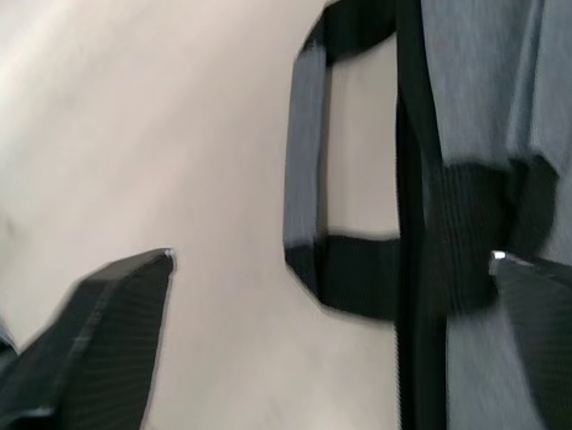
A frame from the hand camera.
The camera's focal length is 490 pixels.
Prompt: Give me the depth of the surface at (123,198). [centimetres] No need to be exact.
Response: Its depth is about 24 centimetres.

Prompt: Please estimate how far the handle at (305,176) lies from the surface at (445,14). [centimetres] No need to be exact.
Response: It's about 8 centimetres.

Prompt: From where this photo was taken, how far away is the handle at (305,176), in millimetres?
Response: Around 203 millimetres.

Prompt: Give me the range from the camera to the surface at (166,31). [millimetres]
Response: That's 284 millimetres.

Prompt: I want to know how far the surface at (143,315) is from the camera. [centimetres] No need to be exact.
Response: 8 centimetres or so.

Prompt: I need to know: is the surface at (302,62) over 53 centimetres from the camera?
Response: nope

